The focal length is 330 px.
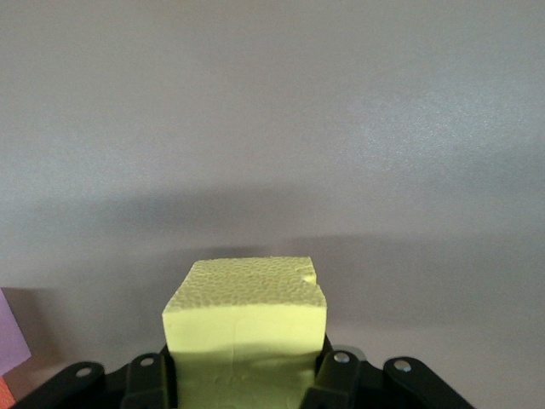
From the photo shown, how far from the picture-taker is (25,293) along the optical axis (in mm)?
265

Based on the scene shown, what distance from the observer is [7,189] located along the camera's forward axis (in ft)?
0.85

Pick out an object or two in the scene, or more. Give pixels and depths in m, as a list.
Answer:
- yellow block (244, 329): 0.115 m

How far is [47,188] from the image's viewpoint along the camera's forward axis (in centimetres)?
25.5

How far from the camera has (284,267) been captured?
0.507 ft

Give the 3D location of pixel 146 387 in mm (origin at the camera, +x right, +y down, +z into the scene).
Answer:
(-38, 54, 96)

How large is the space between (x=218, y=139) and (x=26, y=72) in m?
0.16

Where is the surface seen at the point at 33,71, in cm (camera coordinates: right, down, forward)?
(-18.2, -10.2, 24.7)

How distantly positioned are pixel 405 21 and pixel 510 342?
0.24 metres

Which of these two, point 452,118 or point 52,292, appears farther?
point 52,292

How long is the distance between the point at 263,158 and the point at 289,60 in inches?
2.76

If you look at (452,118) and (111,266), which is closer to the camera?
(452,118)

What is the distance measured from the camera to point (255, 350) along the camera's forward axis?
0.12 meters

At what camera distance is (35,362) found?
27.0 cm

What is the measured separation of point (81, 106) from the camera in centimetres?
24.6

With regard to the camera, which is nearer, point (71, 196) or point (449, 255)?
point (449, 255)

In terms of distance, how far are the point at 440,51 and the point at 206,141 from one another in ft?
0.57

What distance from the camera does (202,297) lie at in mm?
122
